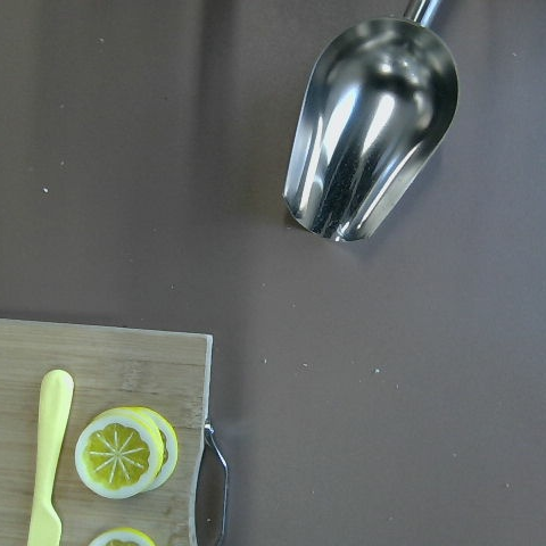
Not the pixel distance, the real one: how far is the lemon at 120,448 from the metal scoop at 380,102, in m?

0.293m.

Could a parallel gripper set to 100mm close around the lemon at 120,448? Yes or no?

Yes.

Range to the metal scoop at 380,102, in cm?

35.5cm.

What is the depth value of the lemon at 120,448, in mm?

357mm.

